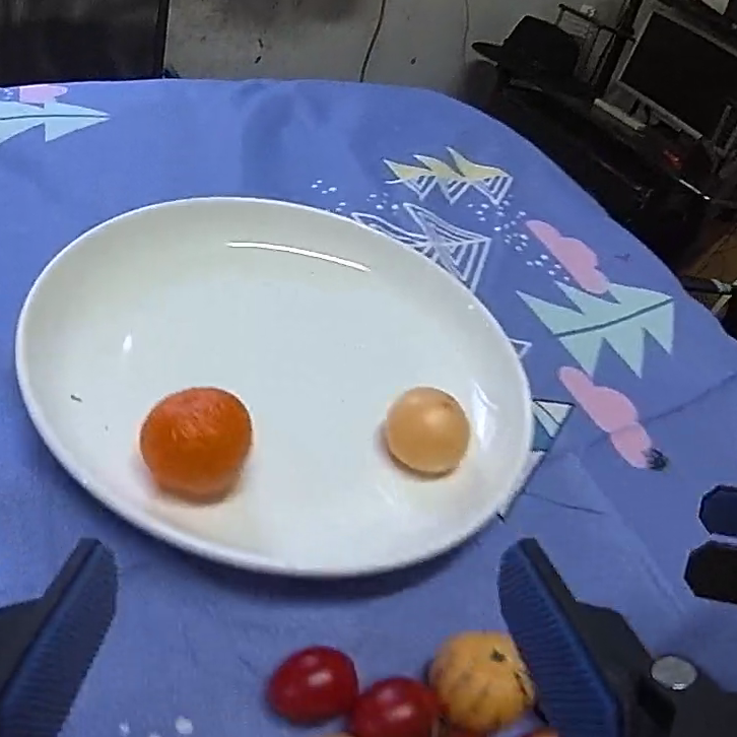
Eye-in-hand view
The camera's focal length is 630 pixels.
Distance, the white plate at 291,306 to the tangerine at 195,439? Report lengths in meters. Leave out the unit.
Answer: 0.148
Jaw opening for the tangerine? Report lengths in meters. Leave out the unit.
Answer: 0.044
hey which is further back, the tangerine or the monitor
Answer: monitor
